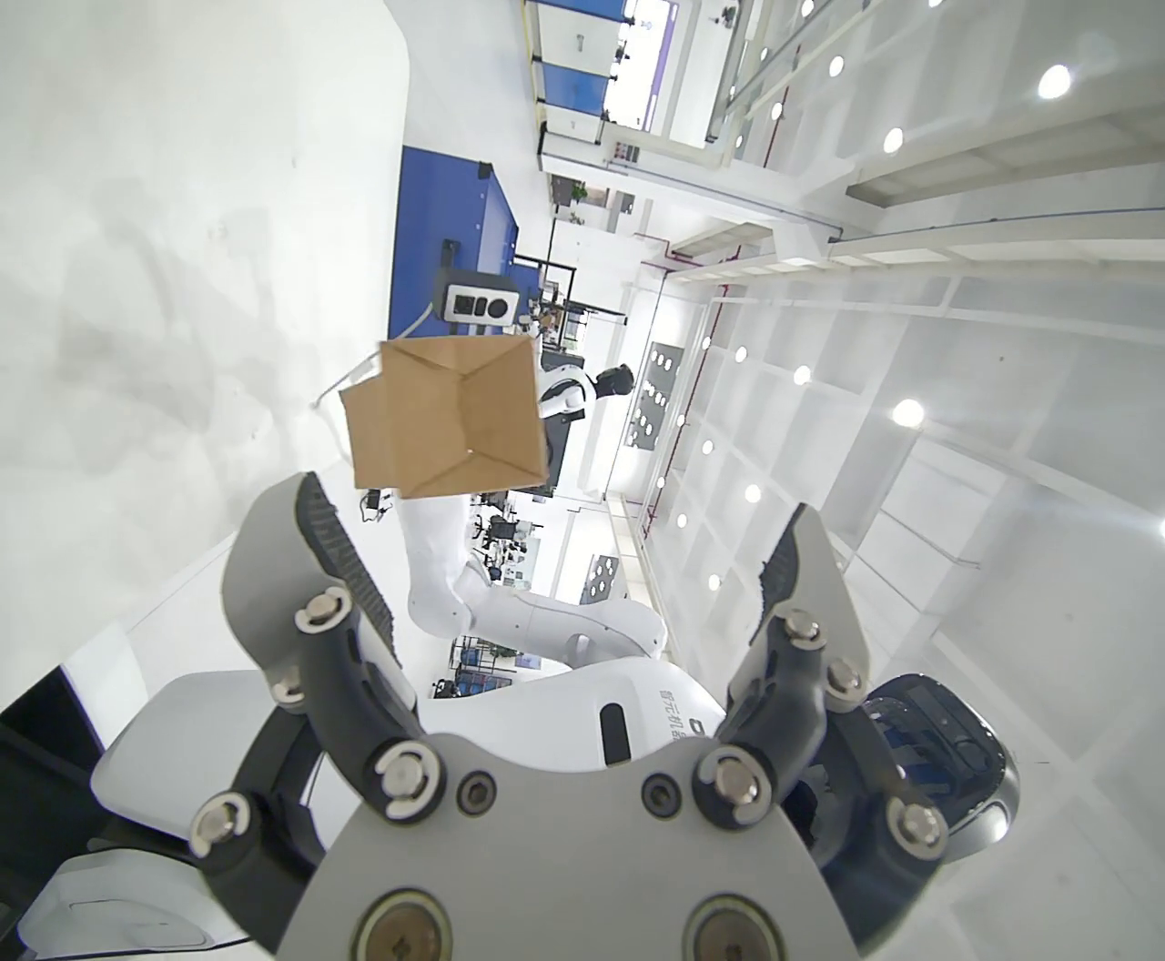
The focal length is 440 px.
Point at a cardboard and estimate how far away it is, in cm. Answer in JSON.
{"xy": [447, 419], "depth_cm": 24.1}
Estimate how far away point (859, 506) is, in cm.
494.4
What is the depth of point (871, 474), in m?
4.838
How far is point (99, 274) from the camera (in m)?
0.247
